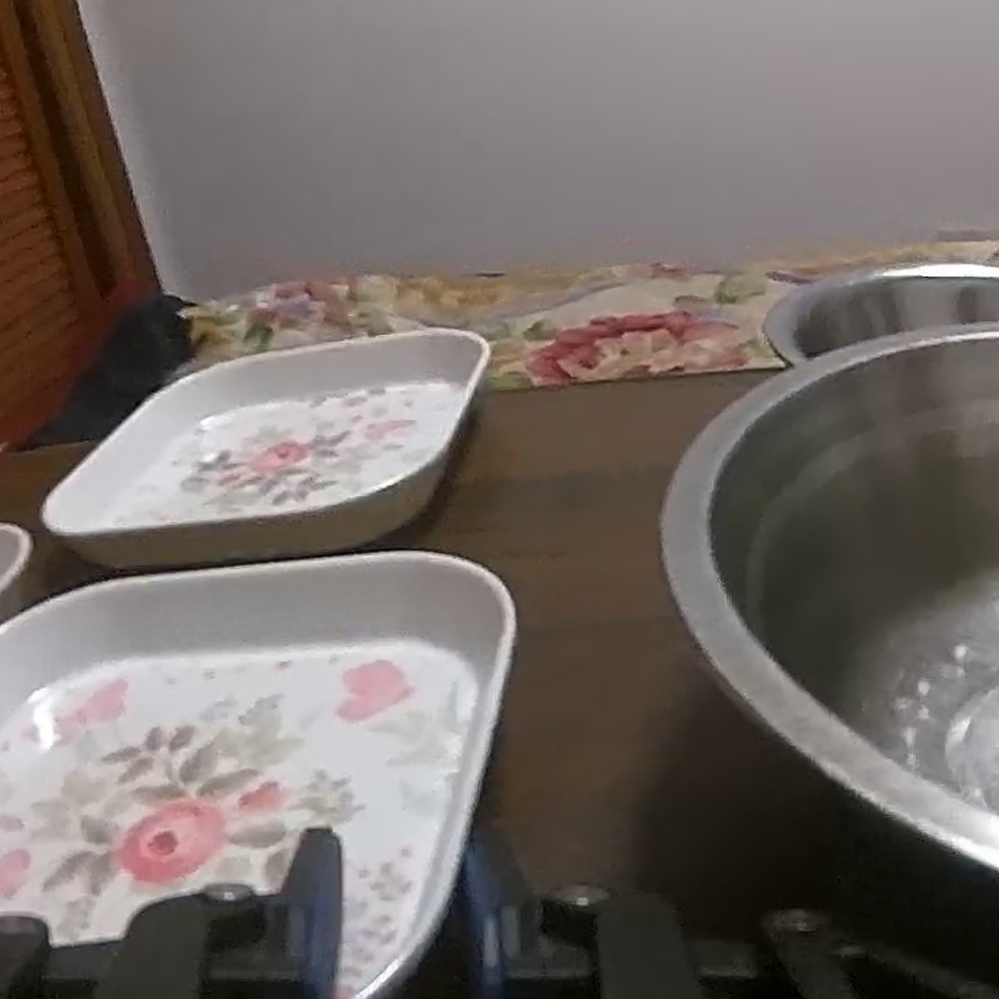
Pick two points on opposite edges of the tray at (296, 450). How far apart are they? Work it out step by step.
True size ≈ 14.6 cm
Edge pixels: (51, 492), (458, 427)
Size in pixels = √((458 - 51)² + (492 - 427)²) = 412 px
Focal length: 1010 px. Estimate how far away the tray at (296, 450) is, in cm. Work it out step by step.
Distance = focal length × true size / size in pixels = 1010 × 14.6 / 412 = 35.8 cm
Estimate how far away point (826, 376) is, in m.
0.203
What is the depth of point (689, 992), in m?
0.077
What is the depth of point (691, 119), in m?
1.767
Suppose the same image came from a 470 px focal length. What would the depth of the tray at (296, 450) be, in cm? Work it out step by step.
Distance = focal length × true size / size in pixels = 470 × 14.6 / 412 = 16.7 cm
